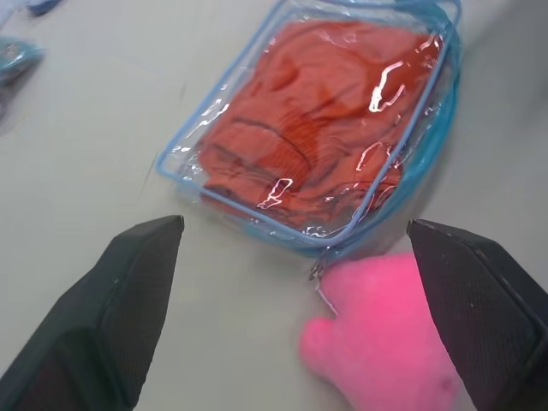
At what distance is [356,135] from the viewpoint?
0.243m

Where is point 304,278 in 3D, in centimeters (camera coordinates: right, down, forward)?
(2.1, 4.9, 22.8)

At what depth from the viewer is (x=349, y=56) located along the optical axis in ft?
0.888

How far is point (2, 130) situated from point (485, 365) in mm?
604

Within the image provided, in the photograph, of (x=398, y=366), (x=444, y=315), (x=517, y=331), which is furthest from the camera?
(x=398, y=366)

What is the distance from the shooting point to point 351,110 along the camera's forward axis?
0.821ft

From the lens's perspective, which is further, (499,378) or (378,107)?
(378,107)

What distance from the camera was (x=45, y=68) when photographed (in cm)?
50.5

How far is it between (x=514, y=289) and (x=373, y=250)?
0.540 ft

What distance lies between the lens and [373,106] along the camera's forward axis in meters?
0.247

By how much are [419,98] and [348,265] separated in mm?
130

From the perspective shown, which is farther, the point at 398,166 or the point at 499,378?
the point at 398,166

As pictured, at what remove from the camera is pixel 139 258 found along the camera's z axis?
0.231 ft

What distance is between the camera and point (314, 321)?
0.210 metres

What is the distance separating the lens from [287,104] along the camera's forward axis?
0.883ft

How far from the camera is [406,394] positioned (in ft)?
0.569

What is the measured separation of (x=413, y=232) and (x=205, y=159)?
21.2cm

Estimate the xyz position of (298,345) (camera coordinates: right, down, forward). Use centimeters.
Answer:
(1.5, 8.6, 20.9)

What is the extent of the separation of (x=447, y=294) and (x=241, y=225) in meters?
0.193

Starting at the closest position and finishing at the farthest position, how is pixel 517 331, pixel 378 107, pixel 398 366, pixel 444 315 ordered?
pixel 517 331
pixel 444 315
pixel 398 366
pixel 378 107

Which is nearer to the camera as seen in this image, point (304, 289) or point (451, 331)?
point (451, 331)

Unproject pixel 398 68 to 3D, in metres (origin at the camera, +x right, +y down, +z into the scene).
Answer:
(0.094, -0.105, 0.253)

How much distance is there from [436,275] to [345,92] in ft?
0.651
